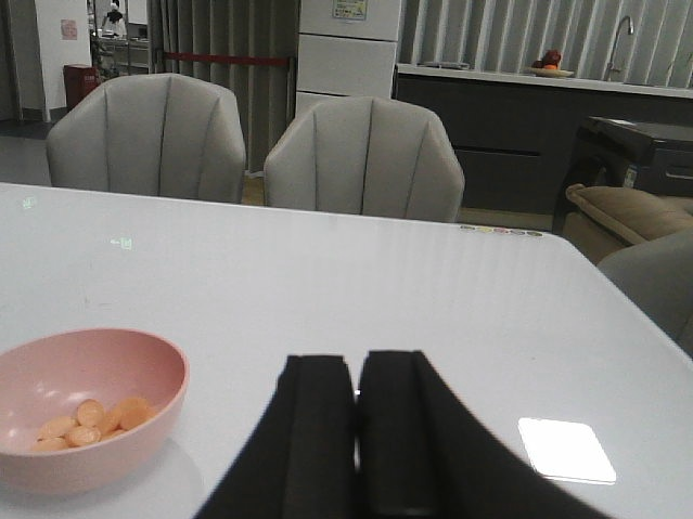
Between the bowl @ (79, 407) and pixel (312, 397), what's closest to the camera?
Pixel (312, 397) is closer.
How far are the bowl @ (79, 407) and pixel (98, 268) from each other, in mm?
Around 292 millimetres.
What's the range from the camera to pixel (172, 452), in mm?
368 millimetres or so.
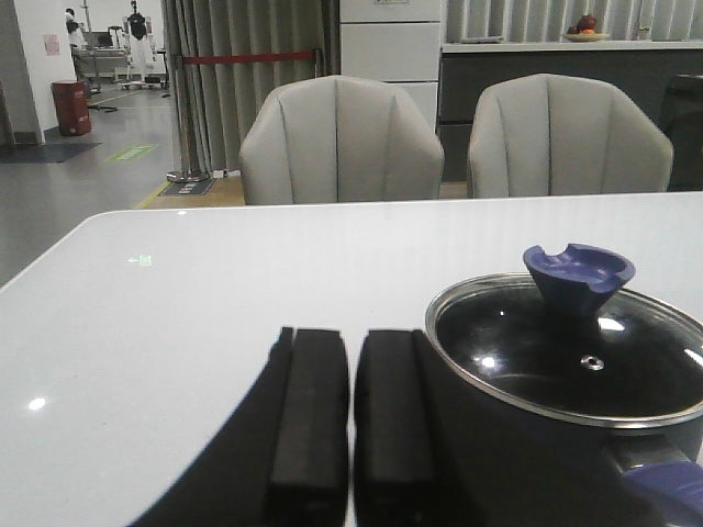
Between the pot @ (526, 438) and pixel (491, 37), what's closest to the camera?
The pot @ (526, 438) is closer.
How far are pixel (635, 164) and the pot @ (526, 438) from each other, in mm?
Around 1313 millimetres.
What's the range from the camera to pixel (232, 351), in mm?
474 millimetres or so.
